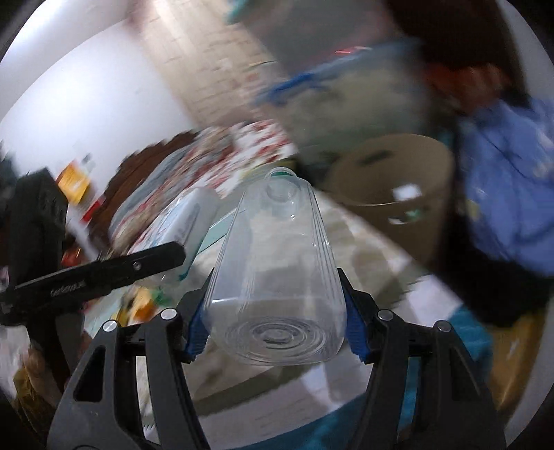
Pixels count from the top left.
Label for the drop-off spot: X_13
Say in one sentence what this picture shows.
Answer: A black gripper is holding a clear plastic container in front of a blurred, cluttered room.
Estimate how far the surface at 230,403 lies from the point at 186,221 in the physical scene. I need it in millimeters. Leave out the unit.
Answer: 168
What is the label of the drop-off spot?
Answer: X_13
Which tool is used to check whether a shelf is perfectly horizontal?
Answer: A spirit level
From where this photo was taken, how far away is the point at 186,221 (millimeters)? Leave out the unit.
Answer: 156
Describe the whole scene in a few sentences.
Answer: A black gripper holds a clear, empty-looking plastic container in a cluttered room. Behind it are a light patterned surface, a brown round bin and a large translucent box, all blurred. Blue fabric hangs or lies along the right side, and a pale wall is on the left.
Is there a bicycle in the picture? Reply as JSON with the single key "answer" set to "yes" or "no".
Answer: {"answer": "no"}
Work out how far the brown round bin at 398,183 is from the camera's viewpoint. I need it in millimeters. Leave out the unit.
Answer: 397
